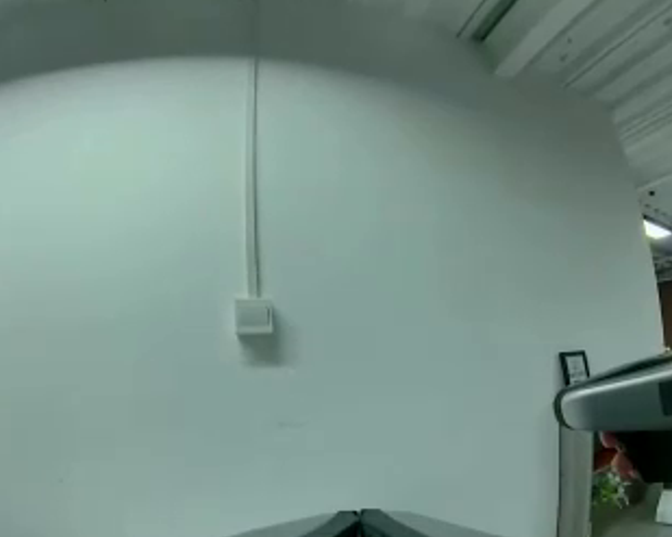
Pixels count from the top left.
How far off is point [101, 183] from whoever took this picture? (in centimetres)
79.1
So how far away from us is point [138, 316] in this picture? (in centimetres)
71.7
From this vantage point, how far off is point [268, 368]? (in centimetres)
75.3
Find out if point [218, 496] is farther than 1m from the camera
No.
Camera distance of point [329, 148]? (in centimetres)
97.9
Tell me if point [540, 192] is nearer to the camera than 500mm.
No.
